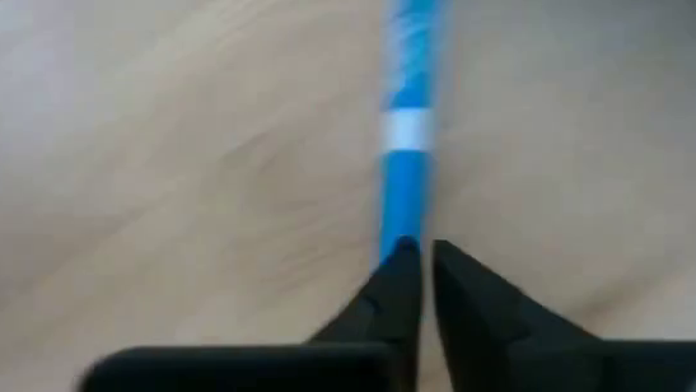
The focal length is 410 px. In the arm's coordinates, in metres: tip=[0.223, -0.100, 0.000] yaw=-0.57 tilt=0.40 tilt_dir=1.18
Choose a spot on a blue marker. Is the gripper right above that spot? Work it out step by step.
Blue marker: at (405, 166)
Going straight down, the gripper lands at: (420, 246)
Error right in the picture ≈ -0.004 m
Error up in the picture ≈ 0.025 m
Picture right, in the arm's axes = (cos(yaw), sin(yaw)) = (cos(-0.57), sin(-0.57)) = (0.842, -0.540)
Picture up, in the arm's axes = (-sin(yaw), cos(yaw)) = (0.540, 0.842)
Move = error right × picture right + error up × picture up = -0.004 × (0.842, -0.540) + 0.025 × (0.540, 0.842) = (0.010, 0.023) m
New position = tip + move = (0.223, -0.100) + (0.010, 0.023) = (0.233, -0.077) m
Distance to move = √(0.010² + 0.023²) = 0.025 m
Lined up (within 0.02 m)? 0.025 ≥ 0.02, so no
